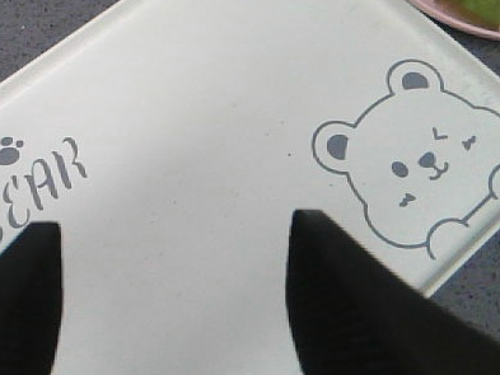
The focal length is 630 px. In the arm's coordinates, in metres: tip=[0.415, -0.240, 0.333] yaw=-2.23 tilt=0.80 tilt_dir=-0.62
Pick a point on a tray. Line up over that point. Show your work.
Tray: pixel (263, 81)
Where the gripper would land: (180, 337)
Gap right in the picture ≈ 0.057 m
Gap up in the picture ≈ 0.159 m
Picture right, in the arm's axes = (cos(yaw), sin(yaw)) = (cos(-2.23), sin(-2.23)) = (-0.612, -0.790)
Picture up, in the arm's axes = (-sin(yaw), cos(yaw)) = (0.790, -0.612)
Move = gap right · picture right + gap up · picture up = 0.057 · (-0.612, -0.790) + 0.159 · (0.790, -0.612) = (0.091, -0.142) m
Target = tip + move = (0.415, -0.240) + (0.091, -0.142) = (0.506, -0.382) m
Length of the move = √(0.091² + (-0.142)²) = 0.169 m
Lined up already (within 0.02 m)? 0.169 ≥ 0.02, so no
